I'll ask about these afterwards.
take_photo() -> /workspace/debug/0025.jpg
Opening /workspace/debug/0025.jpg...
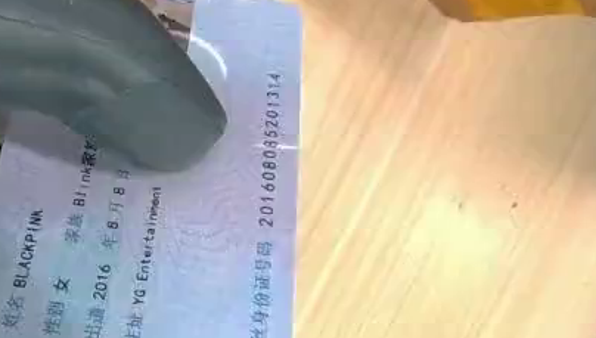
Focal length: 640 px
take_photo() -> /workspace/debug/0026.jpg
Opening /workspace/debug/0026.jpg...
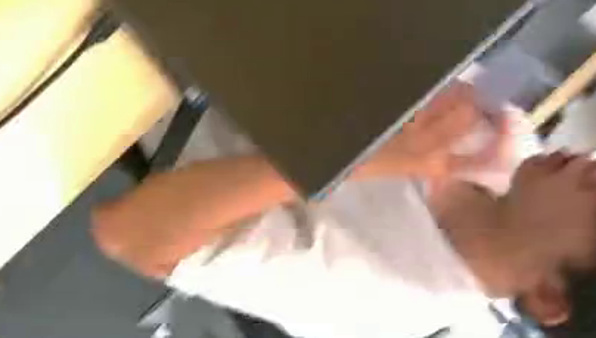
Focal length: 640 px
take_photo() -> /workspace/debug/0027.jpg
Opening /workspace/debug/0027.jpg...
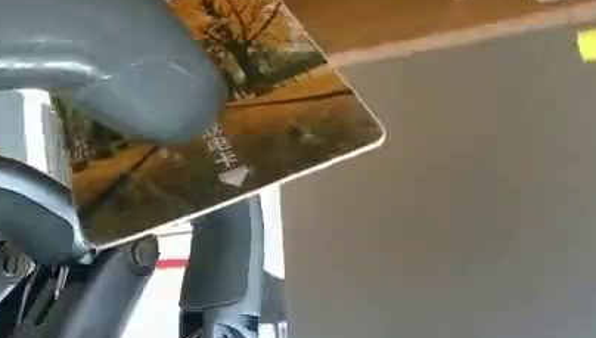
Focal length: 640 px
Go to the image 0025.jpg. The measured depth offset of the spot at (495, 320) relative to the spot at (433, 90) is 0.060 m.
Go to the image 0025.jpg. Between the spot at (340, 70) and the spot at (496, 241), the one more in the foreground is the spot at (340, 70).
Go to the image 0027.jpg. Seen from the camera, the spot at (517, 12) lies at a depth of 0.167 m.
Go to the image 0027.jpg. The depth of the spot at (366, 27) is 0.174 m.
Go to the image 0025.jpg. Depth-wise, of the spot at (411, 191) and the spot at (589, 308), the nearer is the spot at (411, 191).
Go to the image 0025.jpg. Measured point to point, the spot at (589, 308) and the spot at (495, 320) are 0.096 m apart.
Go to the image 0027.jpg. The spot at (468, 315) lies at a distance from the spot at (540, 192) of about 0.062 m.
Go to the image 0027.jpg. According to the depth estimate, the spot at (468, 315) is 0.272 m from the camera.
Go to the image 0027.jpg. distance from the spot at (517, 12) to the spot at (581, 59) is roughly 0.161 m
